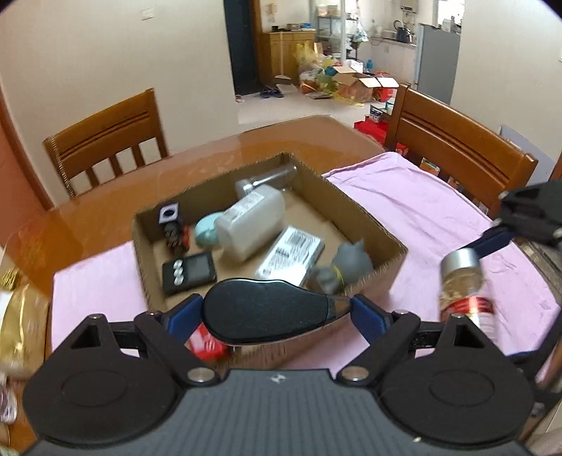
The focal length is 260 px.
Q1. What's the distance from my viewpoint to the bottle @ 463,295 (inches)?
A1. Around 5.6 inches.

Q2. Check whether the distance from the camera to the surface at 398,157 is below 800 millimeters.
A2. Yes.

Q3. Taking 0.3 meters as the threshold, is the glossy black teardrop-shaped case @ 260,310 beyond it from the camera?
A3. No.

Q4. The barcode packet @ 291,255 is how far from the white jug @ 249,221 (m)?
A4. It comes to 0.063 meters.

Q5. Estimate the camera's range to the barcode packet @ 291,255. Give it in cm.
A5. It's roughly 30.7 centimeters from the lens.

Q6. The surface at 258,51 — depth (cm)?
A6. Looks like 318.9 centimeters.

